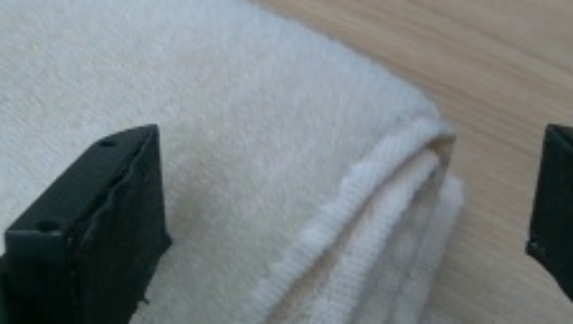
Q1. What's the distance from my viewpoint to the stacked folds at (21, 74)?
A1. 11.3 centimetres.

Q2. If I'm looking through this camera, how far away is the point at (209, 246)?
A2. 9.8 centimetres.

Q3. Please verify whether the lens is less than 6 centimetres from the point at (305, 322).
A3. No.

